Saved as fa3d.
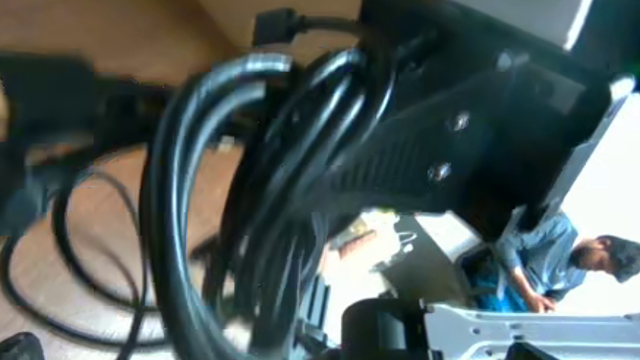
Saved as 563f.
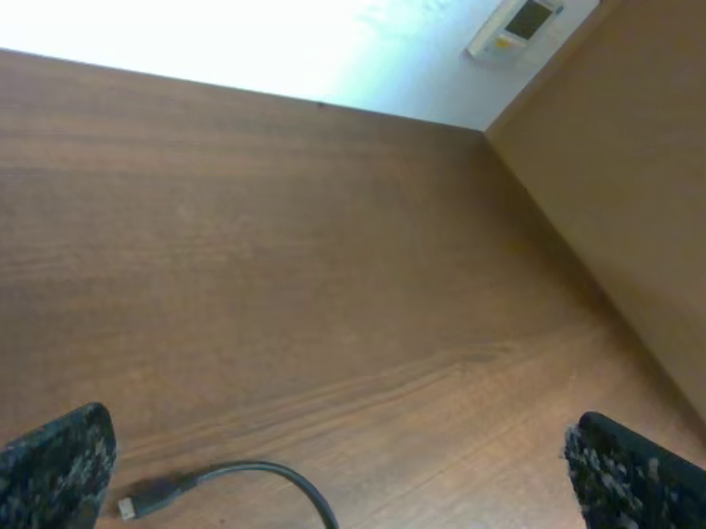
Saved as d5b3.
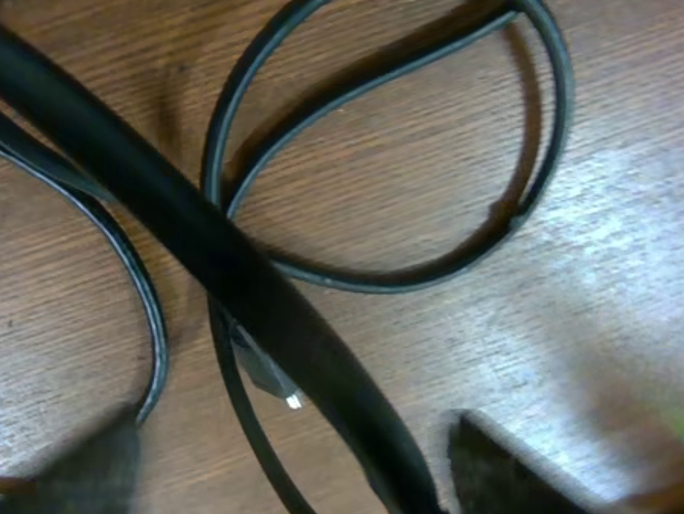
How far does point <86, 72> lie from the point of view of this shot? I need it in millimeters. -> 135 mm
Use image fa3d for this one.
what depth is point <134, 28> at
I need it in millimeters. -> 604 mm
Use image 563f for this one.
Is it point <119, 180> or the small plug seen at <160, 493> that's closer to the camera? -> the small plug seen at <160, 493>
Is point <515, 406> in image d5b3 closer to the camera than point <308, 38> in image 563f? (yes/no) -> yes
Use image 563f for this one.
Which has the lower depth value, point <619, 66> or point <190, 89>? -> point <190, 89>
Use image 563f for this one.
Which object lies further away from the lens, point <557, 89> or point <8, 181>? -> point <557, 89>
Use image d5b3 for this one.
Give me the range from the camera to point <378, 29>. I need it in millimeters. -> 150 mm
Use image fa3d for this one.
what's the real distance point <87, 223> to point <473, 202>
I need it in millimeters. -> 324 mm
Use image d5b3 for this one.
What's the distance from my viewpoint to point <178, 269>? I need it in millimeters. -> 162 mm
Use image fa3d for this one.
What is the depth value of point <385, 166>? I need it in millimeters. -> 158 mm
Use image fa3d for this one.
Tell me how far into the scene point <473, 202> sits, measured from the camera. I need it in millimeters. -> 188 mm
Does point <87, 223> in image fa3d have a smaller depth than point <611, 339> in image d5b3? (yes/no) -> no
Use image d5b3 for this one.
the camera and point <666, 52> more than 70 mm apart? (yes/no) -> yes
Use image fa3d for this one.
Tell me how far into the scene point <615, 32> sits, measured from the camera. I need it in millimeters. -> 214 mm
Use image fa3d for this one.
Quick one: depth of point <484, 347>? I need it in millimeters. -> 363 mm
